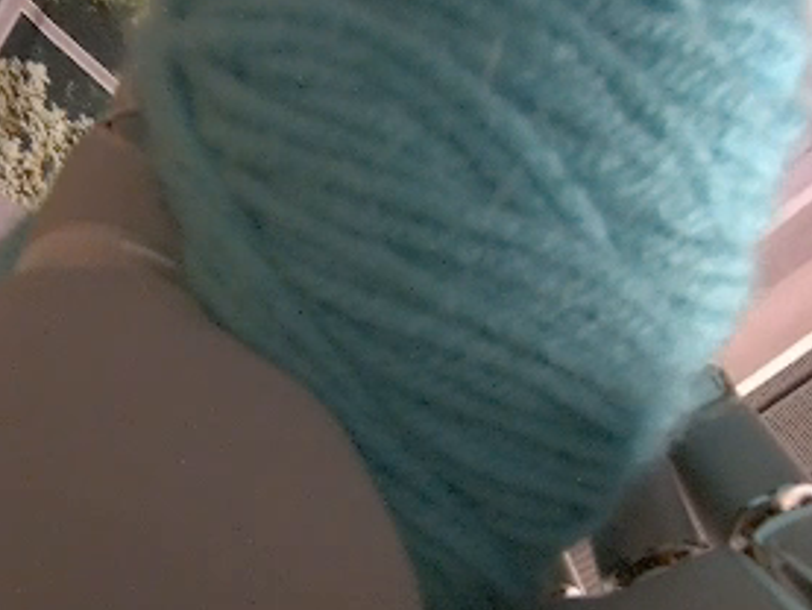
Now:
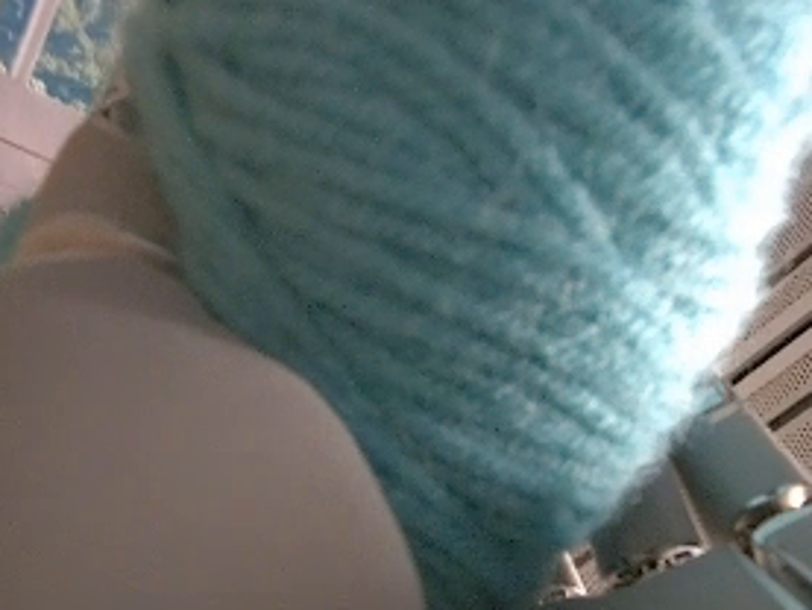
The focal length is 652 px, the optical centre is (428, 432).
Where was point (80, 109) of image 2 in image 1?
hidden
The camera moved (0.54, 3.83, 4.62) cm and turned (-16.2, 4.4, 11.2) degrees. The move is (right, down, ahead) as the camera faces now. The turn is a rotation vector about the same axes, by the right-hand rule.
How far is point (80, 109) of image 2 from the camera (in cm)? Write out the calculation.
In image 1: hidden, so can't triangulate
Depth ≈ 48.1 cm
